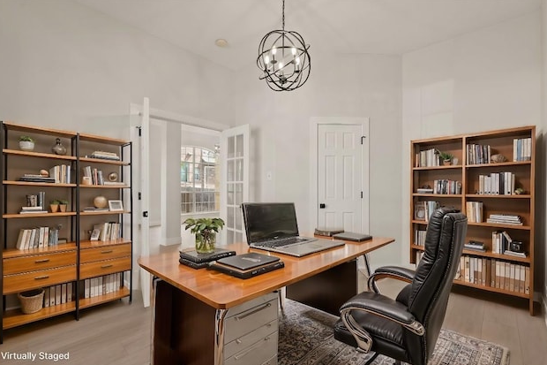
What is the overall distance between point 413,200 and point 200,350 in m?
3.22

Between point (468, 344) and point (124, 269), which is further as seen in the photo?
point (124, 269)

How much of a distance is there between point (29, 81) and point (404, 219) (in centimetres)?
469

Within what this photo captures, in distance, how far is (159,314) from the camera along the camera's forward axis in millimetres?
1712

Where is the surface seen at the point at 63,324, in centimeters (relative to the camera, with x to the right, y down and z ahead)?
(-188, 128, 245)

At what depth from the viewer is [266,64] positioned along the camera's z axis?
2.26m

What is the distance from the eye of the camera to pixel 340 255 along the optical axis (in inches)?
73.8

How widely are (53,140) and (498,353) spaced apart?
4266mm

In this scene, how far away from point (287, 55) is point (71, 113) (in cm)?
289

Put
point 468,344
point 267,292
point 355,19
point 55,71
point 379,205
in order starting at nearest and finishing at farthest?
point 267,292 → point 468,344 → point 55,71 → point 355,19 → point 379,205

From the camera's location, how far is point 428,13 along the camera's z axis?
318 centimetres

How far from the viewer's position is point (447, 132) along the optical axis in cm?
364

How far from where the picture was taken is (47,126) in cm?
270

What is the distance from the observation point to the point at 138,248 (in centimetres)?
335

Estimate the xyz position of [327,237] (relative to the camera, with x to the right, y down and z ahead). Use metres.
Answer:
(0.50, 0.50, 2.54)

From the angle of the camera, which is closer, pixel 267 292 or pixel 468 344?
pixel 267 292

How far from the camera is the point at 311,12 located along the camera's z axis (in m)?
3.15

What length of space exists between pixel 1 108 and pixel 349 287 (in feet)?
11.4

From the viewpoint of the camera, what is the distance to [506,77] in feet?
10.7

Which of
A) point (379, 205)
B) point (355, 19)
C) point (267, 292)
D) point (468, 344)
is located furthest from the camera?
point (379, 205)

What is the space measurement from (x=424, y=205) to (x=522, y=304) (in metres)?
1.37

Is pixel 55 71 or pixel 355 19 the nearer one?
pixel 55 71

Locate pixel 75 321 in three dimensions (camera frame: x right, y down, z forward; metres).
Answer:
(-1.83, 1.28, 2.52)
